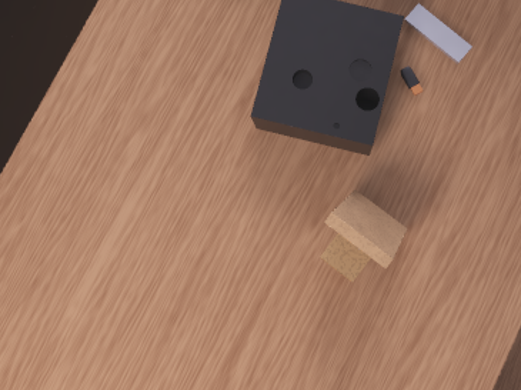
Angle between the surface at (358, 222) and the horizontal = 69°
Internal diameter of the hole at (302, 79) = 3cm
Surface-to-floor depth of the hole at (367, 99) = 6cm
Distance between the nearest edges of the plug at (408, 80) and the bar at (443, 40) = 5cm
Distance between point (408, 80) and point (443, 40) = 8cm
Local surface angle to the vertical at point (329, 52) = 90°
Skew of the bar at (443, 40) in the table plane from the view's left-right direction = 41°
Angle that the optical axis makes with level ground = 82°
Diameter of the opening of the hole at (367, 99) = 3cm
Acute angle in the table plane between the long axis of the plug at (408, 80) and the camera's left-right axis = 62°
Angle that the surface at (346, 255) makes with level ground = 0°
